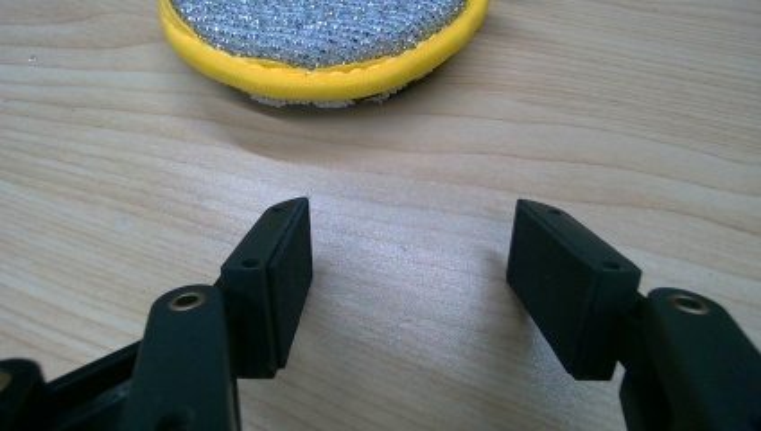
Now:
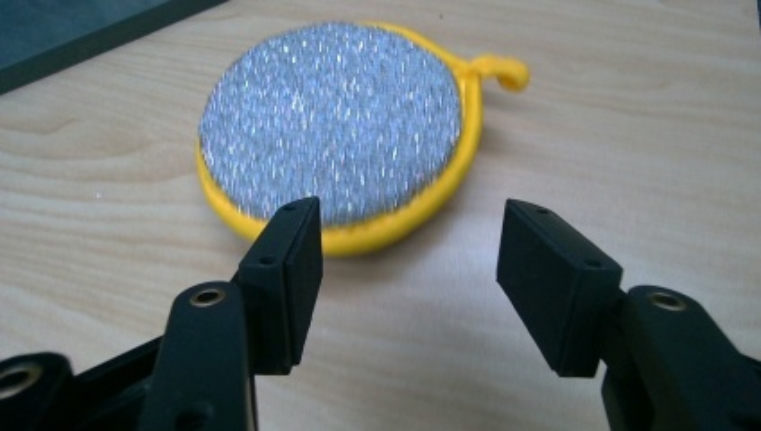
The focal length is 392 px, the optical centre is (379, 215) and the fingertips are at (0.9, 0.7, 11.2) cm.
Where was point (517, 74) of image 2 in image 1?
out of view
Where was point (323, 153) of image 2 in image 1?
out of view
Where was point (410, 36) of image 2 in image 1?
out of view
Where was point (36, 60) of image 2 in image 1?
out of view
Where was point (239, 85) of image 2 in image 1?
out of view
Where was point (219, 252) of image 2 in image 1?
[182, 118]
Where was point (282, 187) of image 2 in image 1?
[265, 15]
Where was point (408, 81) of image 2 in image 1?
out of view
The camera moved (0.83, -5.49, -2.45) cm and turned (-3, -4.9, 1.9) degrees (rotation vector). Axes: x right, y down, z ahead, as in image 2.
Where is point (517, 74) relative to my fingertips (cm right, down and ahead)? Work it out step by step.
In image 1: out of view, so can't triangulate
Estimated depth ≈ 15.5 cm
Right of the camera = (x - centre x) * depth / focal length = (517 - 379) * 15.5 / 392 = 5.5 cm
Down from the camera = (y - centre y) * depth / focal length = (74 - 215) * 15.5 / 392 = -5.6 cm
Offset = (right, down, depth) - fingertips = (5.5, -5.6, 15.5) - (0.9, 0.7, 11.2) = (4.6, -6.3, 4.3) cm
If I closed now, would that point be between the fingertips? no
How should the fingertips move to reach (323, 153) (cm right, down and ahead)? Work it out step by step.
In image 1: out of view, so can't triangulate
Estimated depth ≈ 14.4 cm
Right of the camera = (x - centre x) * depth / focal length = (323 - 379) * 14.4 / 392 = -2.1 cm
Down from the camera = (y - centre y) * depth / focal length = (153 - 215) * 14.4 / 392 = -2.3 cm
Offset = (right, down, depth) - fingertips = (-2.1, -2.3, 14.4) - (0.9, 0.7, 11.2) = (-3.0, -3.0, 3.2) cm
If I closed now, would that point be between the fingertips? no
